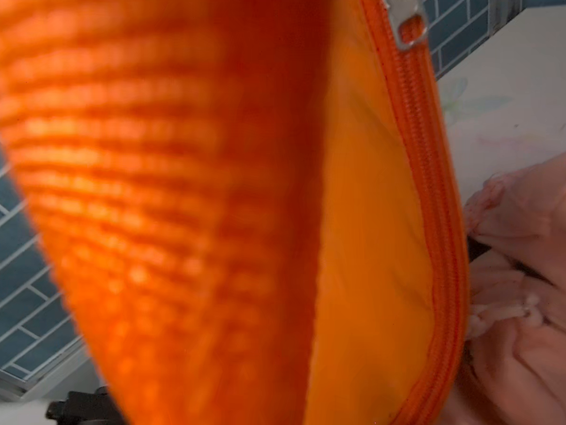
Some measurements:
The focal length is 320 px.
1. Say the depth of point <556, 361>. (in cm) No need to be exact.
16 cm.
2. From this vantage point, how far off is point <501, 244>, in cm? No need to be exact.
23 cm.
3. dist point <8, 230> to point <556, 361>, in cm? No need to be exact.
52 cm.
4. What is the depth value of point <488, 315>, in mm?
178 mm.
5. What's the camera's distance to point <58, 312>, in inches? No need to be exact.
17 in.
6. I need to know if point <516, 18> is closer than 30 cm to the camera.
No.
